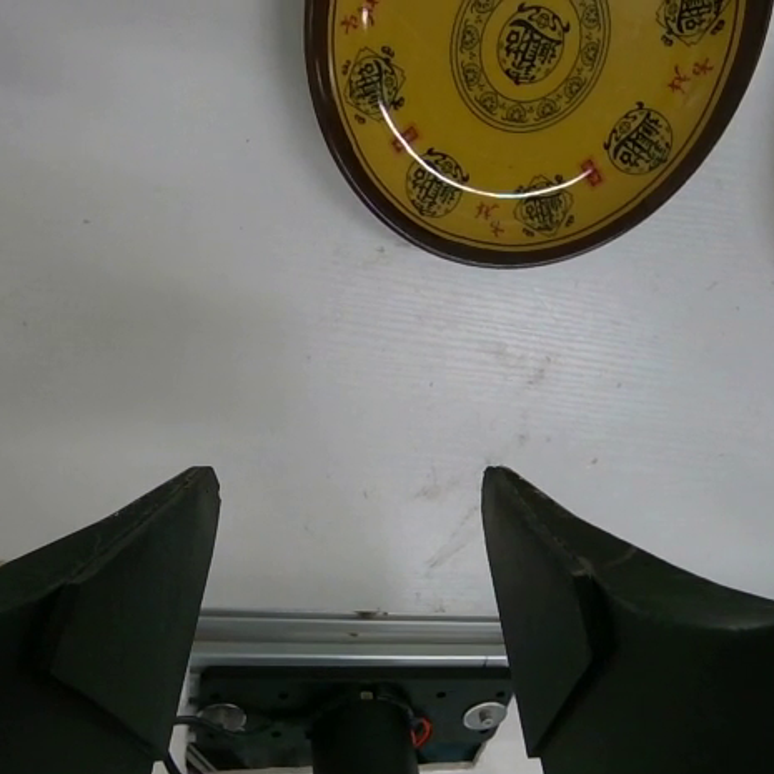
Query: Check whether the yellow-and-black plate at x=511, y=132 sits less than 9 inches away from the jaw tips.
Result: yes
